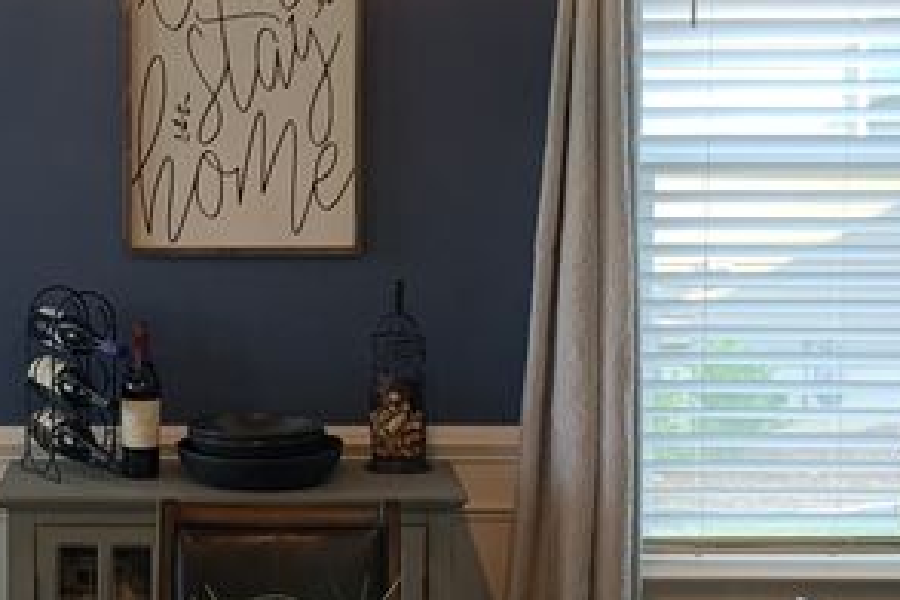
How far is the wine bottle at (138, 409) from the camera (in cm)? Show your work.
Opposite edges: (142, 326), (138, 477)
Physical span ≈ 29.3 cm
Span in the image = √((142 − 138)² + (477 − 326)²) = 151 px
Focal length ≈ 2110 px
Distance = focal length × physical span / span in the image = 2110 × 29.3 / 151 = 409.4 cm
